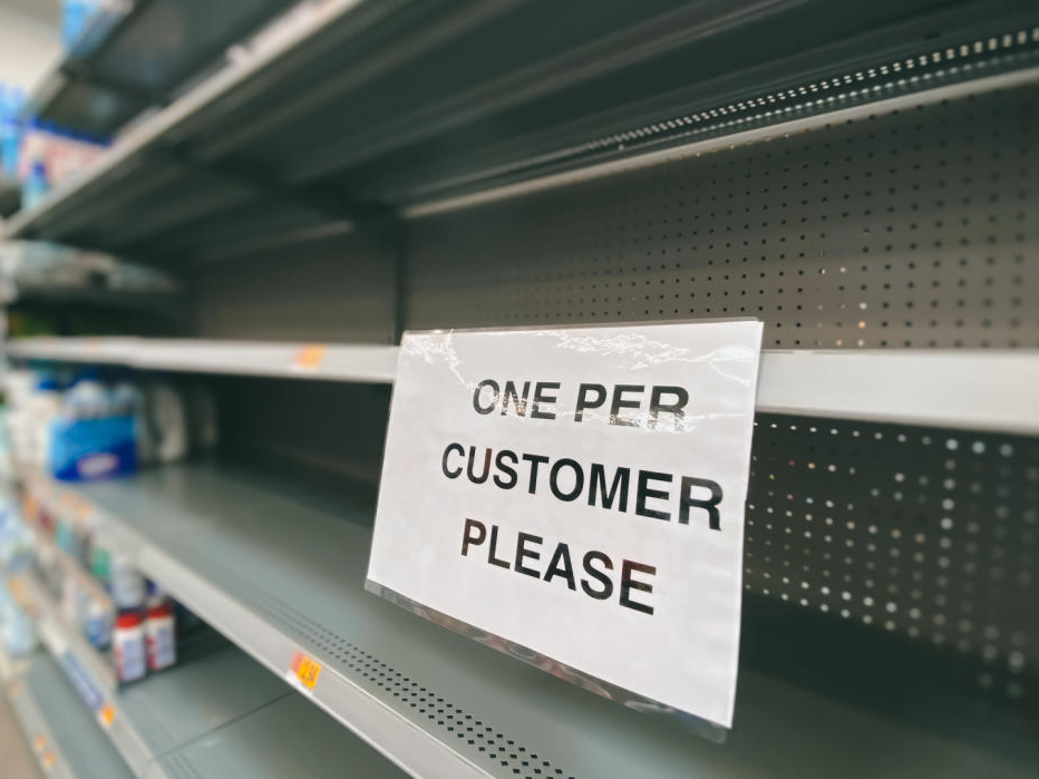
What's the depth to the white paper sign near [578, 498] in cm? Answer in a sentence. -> Measured from the camera, the white paper sign near [578, 498] is 45.6 centimetres away.
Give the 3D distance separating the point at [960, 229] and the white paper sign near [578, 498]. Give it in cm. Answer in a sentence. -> Measured point to point, the point at [960, 229] and the white paper sign near [578, 498] are 41.9 centimetres apart.
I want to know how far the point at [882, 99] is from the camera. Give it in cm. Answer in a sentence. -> The camera sees the point at [882, 99] at a depth of 57.4 centimetres.
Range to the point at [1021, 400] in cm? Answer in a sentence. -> The camera sees the point at [1021, 400] at a depth of 33.9 centimetres.
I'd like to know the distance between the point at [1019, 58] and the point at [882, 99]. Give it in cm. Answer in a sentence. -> Between the point at [1019, 58] and the point at [882, 99], the distance is 9.3 centimetres.
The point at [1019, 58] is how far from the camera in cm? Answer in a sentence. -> From the lens, the point at [1019, 58] is about 52.2 centimetres away.
